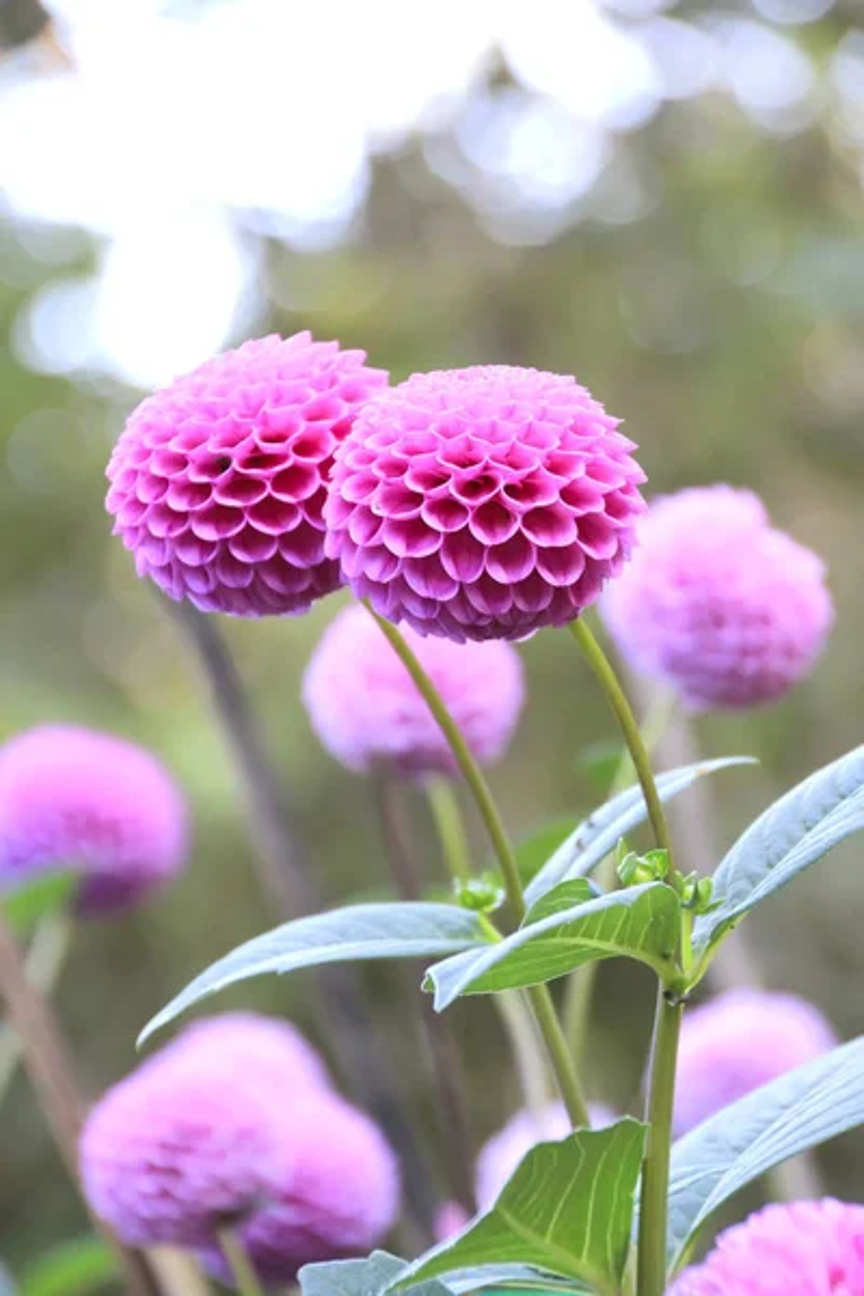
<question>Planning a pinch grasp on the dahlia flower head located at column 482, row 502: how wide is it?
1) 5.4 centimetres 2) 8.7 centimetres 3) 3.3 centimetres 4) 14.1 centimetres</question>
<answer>1</answer>
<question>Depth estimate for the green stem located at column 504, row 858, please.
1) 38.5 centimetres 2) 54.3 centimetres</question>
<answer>1</answer>
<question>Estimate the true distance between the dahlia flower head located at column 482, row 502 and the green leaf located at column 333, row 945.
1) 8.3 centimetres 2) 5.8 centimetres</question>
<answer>1</answer>
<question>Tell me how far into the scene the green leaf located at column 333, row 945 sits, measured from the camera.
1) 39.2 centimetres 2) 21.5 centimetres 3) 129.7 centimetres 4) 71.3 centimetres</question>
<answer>1</answer>
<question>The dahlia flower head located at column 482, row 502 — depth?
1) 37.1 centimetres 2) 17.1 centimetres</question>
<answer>1</answer>
